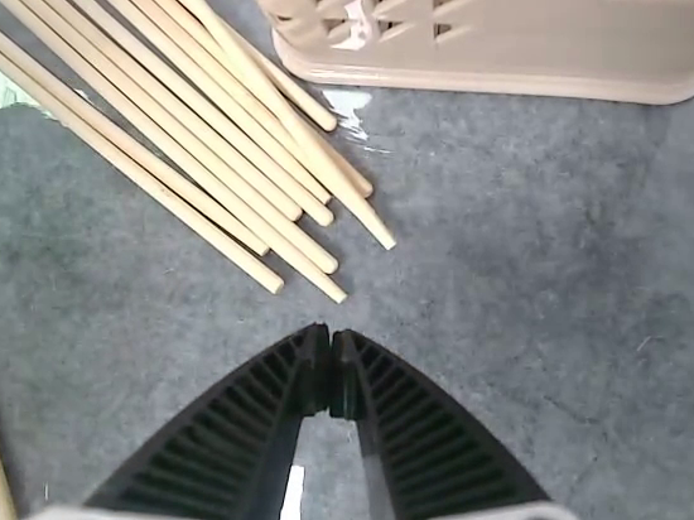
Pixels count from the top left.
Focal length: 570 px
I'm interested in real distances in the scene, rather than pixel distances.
The straight-line distance between the spot at <189, 287> and the spot at <116, 155> is 6 centimetres.
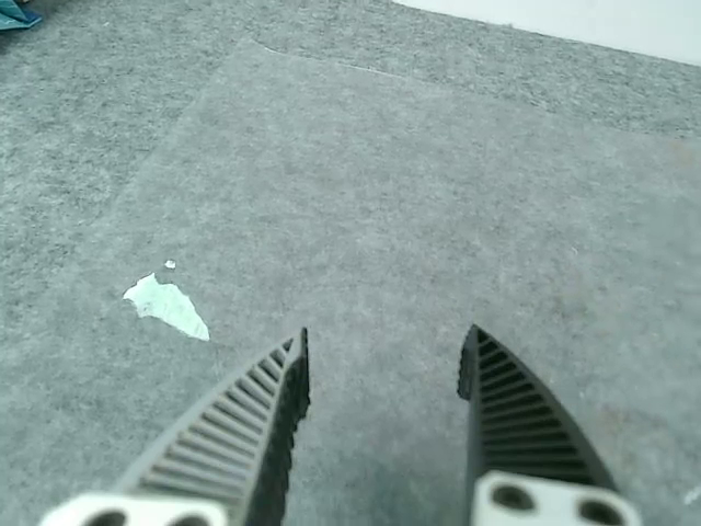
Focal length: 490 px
The straight-line distance between the spot at <93, 241> and the spot at <531, 357> is 21 centimetres.
